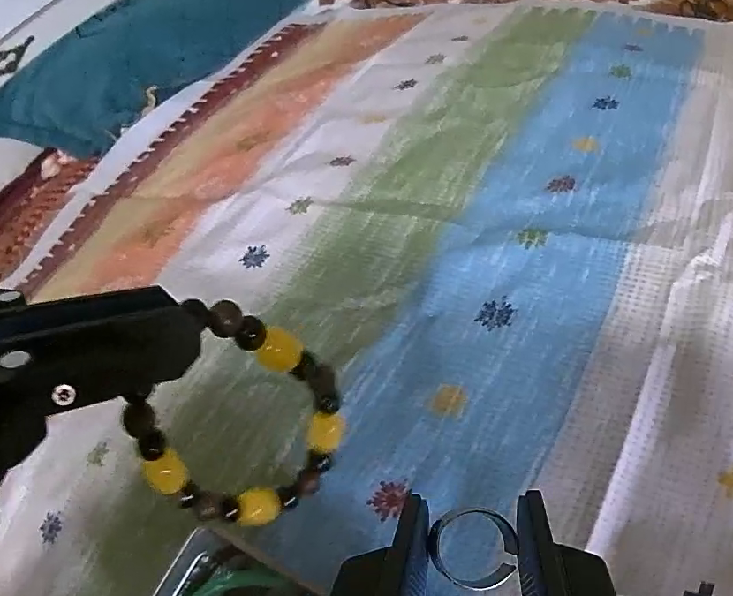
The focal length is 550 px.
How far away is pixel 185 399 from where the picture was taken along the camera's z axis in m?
0.316

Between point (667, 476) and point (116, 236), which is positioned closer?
point (667, 476)

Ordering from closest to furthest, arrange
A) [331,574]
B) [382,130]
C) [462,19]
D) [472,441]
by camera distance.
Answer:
[331,574]
[472,441]
[382,130]
[462,19]

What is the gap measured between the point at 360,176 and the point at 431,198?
0.239 ft

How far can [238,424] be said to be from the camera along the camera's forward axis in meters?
0.292

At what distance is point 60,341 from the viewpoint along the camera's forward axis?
106mm

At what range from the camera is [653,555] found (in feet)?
0.572

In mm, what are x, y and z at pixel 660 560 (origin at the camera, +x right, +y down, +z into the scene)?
(113, 102, 172)

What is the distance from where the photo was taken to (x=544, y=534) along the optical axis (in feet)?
0.310

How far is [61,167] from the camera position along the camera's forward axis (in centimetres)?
72.5

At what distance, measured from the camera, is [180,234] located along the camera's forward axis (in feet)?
1.493

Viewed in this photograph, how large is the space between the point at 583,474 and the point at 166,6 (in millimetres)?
880

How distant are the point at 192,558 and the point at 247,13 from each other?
82.6cm

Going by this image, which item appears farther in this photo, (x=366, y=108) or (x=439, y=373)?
(x=366, y=108)

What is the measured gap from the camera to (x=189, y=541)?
182 millimetres

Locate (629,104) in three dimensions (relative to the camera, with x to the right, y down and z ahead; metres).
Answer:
(0.203, -0.166, 0.387)

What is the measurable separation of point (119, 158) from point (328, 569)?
612 millimetres

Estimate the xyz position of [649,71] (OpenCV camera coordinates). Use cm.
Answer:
(23.9, -21.6, 41.4)

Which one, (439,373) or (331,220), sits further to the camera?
(331,220)

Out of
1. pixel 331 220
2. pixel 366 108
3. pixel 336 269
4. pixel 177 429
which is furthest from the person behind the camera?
pixel 366 108

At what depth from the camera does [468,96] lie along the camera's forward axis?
45.9 cm

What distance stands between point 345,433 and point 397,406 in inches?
1.18

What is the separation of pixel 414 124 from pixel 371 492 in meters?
0.320
